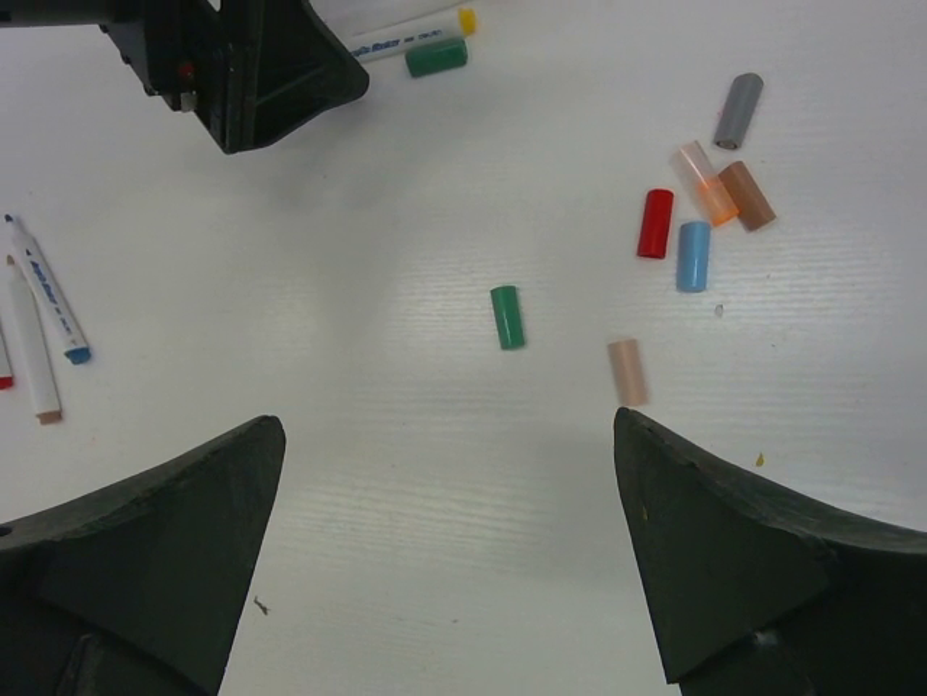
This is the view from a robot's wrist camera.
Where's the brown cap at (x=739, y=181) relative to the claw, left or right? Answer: Right.
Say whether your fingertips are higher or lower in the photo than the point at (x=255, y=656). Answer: Higher.
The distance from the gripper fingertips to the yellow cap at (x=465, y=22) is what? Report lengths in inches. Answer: 9.0 in.
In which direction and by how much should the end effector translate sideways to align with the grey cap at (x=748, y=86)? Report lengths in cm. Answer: 13.0 cm right.
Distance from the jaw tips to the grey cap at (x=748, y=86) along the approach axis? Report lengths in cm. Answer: 16.8 cm.
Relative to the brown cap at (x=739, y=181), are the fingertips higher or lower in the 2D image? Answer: Lower.
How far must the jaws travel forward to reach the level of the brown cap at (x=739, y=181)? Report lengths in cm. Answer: 13.6 cm.
